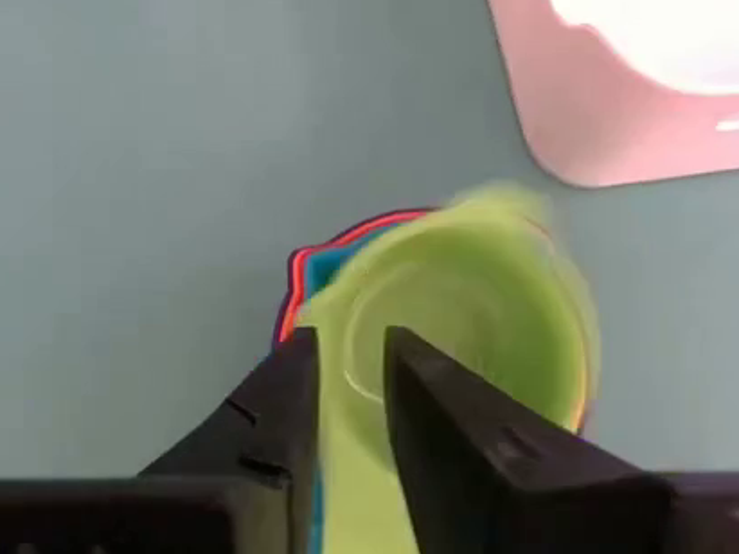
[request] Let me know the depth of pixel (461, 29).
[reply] 25.2cm.
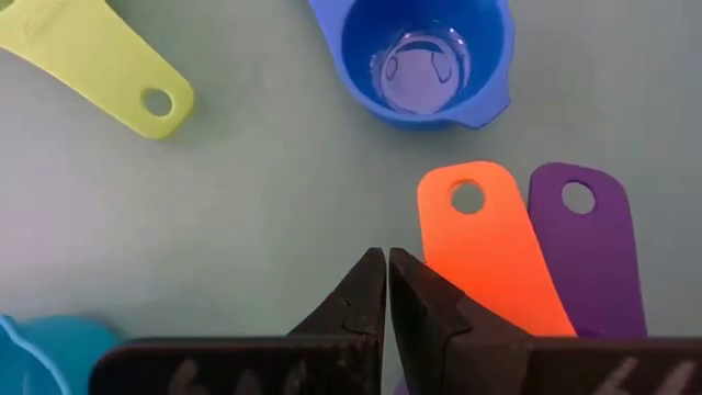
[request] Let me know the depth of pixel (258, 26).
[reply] 14.7cm.
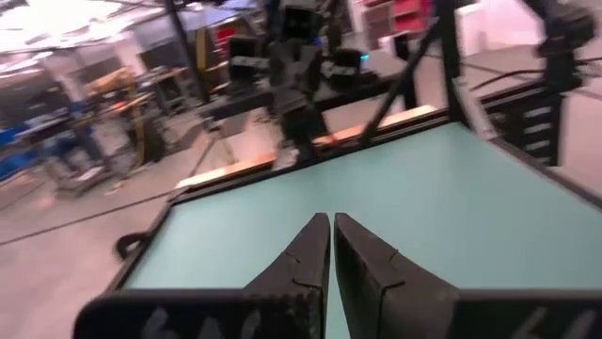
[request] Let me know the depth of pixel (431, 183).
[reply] 53.0cm.
